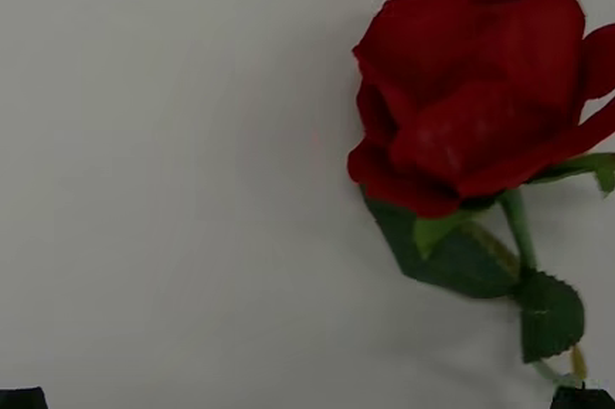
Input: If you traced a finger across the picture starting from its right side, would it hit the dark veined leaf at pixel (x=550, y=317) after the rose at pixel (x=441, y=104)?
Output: no
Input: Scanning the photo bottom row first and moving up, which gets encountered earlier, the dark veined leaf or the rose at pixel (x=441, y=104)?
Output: the dark veined leaf
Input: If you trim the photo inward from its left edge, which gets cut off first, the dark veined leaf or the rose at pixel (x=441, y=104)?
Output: the rose
